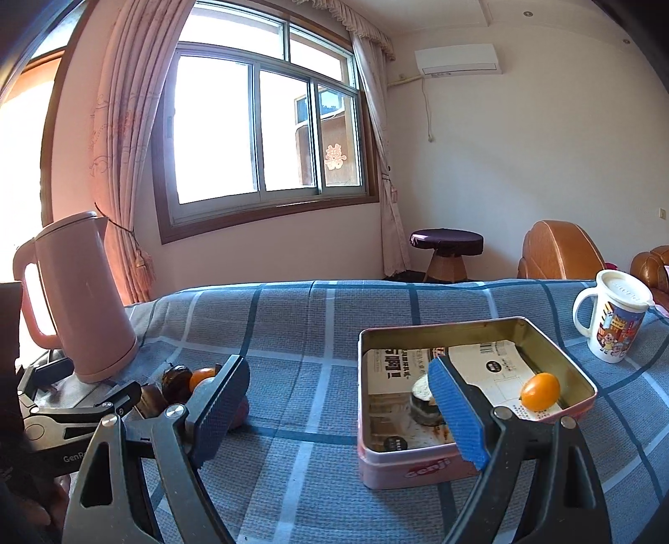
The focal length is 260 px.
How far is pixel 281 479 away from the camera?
145 mm

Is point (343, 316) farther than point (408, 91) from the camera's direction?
No

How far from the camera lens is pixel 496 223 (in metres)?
1.94

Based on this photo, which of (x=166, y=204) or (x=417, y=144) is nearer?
(x=166, y=204)

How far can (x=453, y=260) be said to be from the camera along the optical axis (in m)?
1.84

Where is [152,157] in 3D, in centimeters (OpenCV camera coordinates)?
(-77.3, -54.6, 76.6)

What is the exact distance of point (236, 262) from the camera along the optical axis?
1234 millimetres

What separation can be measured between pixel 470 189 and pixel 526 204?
1.803 feet

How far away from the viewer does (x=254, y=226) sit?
128.3 centimetres

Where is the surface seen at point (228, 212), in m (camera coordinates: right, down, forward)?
(-0.546, -0.381, 1.171)

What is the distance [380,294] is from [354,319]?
0.05m

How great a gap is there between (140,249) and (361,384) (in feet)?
3.21

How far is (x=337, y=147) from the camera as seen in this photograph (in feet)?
6.13

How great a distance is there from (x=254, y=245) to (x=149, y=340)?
1.04 meters

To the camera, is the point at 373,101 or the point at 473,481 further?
the point at 373,101

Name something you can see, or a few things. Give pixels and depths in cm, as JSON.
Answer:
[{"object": "biscuit tin", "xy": [418, 469], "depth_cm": 12.3}, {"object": "kumquat", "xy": [540, 391], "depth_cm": 15.6}]

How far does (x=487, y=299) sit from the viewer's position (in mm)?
291

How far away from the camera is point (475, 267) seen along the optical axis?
2.21 m
